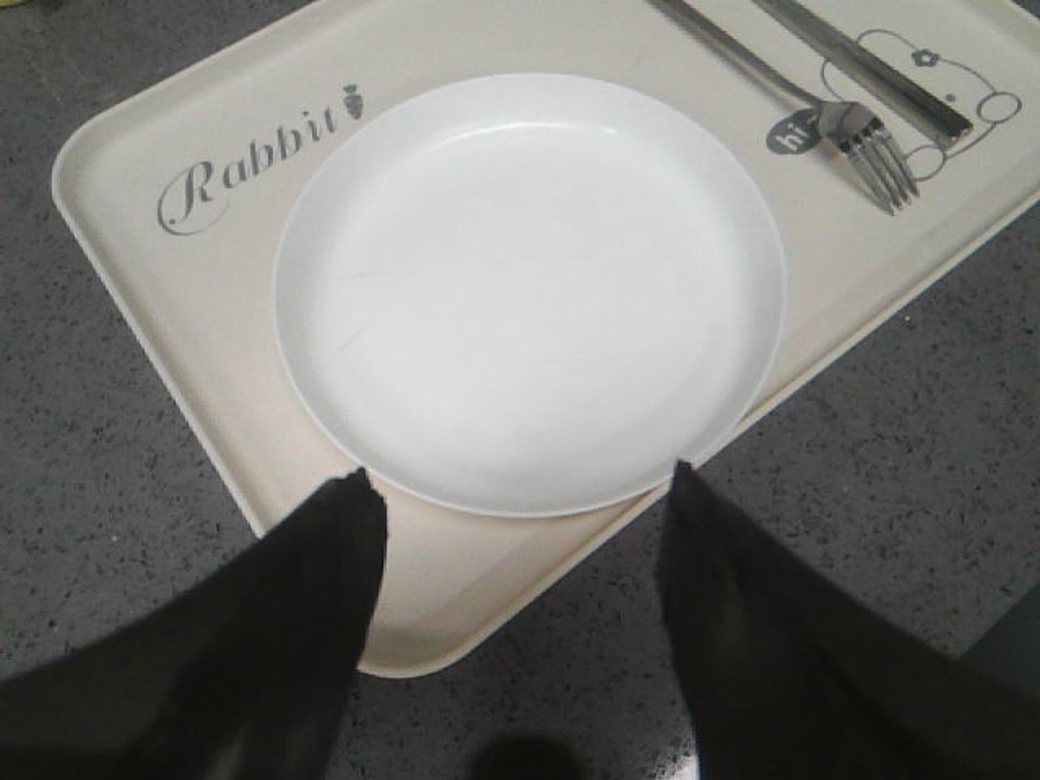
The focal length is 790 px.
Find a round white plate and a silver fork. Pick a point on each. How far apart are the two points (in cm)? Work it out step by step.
Round white plate: at (528, 277), depth: about 30.6 cm
Silver fork: at (847, 125), depth: about 32.4 cm
Difference across the image: about 14.3 cm
Depth difference = 32.4 - 30.6 = 1.8 cm
Distance = sqrt(difference across the image^2 + depth difference^2) = sqrt(14.3^2 + 1.8^2) = 14.4 cm
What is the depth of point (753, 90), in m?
0.34
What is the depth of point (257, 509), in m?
0.26
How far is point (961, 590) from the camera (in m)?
0.25
